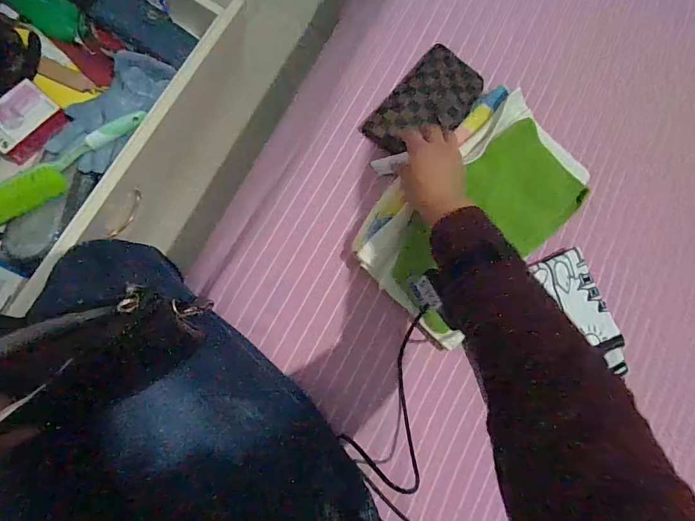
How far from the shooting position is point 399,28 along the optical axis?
1.950 feet

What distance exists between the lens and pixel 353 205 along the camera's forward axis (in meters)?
0.536

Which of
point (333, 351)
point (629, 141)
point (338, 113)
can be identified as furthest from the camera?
point (629, 141)

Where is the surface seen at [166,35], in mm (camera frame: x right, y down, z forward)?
(-366, -453, 752)

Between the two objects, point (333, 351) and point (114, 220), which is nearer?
point (333, 351)

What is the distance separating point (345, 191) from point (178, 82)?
399 millimetres

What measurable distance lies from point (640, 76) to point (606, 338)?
39.0cm

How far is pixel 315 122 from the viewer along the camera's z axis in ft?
1.895

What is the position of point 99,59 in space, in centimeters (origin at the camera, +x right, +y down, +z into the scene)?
(-48.7, -39.4, 71.6)

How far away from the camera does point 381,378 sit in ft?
1.720

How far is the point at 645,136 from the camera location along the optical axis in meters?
0.629

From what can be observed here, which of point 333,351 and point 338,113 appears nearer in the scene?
point 333,351

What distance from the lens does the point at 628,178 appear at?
642 millimetres

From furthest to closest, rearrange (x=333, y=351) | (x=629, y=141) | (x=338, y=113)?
(x=629, y=141) > (x=338, y=113) > (x=333, y=351)

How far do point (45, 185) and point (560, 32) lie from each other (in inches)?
34.65

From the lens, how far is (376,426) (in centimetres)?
51.3

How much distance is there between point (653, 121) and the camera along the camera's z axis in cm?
61.1

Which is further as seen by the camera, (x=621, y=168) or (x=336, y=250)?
(x=621, y=168)

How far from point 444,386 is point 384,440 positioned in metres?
0.108

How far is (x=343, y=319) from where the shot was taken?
0.519m

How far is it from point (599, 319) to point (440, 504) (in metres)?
0.334

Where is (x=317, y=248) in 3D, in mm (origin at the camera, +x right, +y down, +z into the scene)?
(-43, -16, 522)
